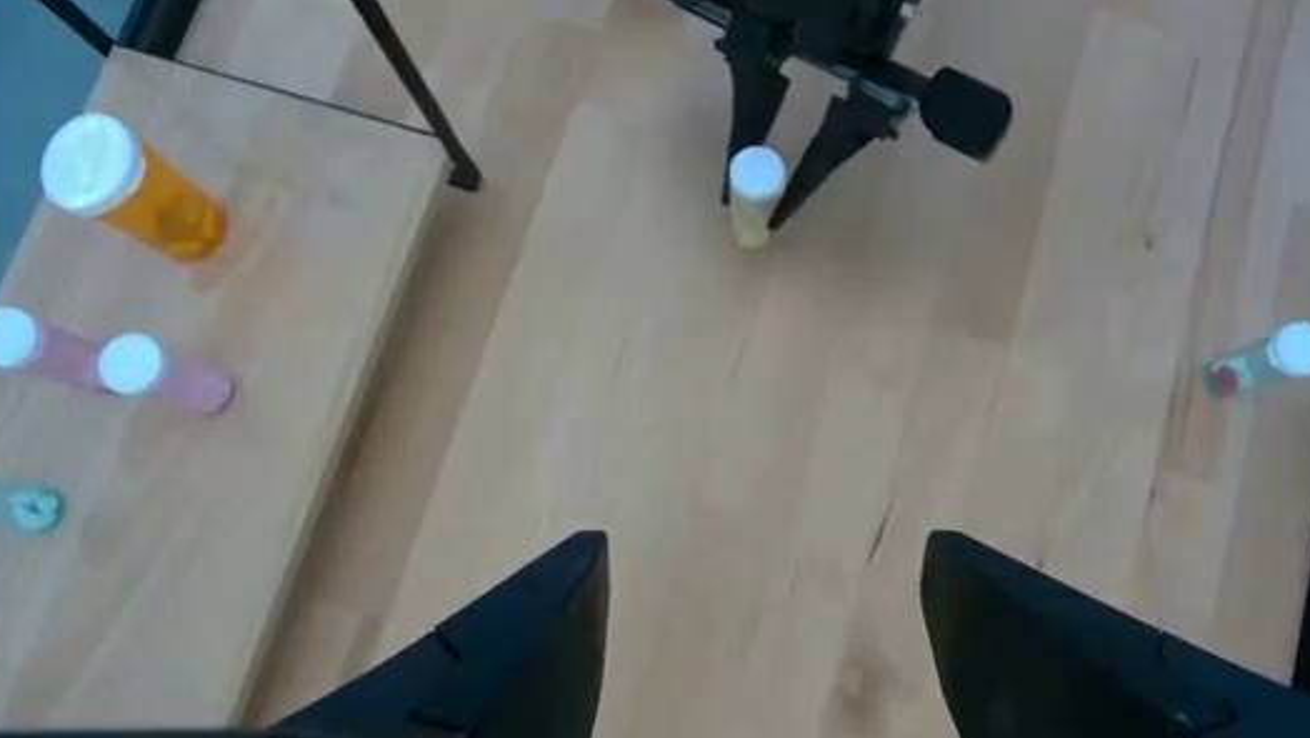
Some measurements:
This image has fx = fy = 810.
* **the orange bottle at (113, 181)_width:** 4.0 centimeters
